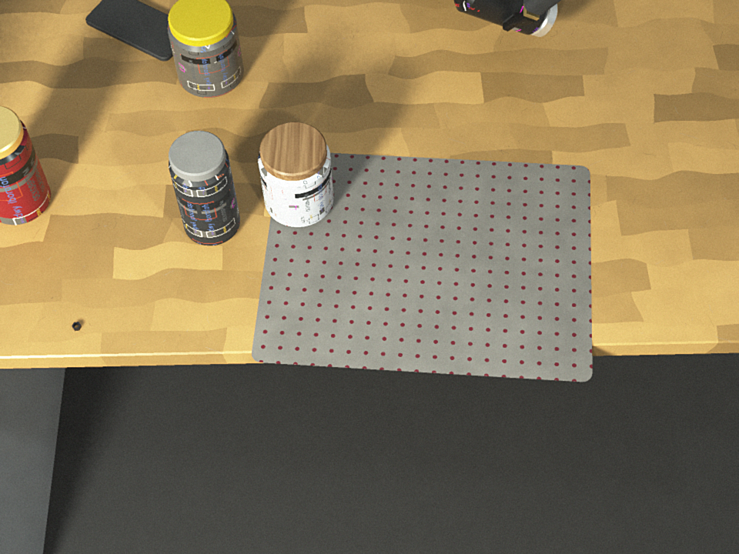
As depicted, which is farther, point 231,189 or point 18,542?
point 18,542

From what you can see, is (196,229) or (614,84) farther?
(614,84)

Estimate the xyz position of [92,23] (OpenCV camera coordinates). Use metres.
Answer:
(-0.383, -0.351, 1.808)

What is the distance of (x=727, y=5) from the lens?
181.2cm

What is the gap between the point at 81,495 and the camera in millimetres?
2427

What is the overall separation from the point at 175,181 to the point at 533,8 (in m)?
0.50

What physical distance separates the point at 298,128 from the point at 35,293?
37.8cm

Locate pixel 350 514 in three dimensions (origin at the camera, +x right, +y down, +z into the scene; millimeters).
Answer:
(-35, 436, 2398)

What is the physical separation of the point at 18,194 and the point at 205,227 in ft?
0.76

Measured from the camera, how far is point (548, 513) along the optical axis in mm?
2391

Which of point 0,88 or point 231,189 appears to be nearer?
point 231,189

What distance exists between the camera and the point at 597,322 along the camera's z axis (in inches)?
61.26

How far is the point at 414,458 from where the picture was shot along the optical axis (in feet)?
8.05

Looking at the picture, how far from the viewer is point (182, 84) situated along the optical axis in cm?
174.1

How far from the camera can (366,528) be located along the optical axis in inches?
93.83

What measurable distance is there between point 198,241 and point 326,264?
0.528 ft

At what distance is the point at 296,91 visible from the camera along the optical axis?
1.75m
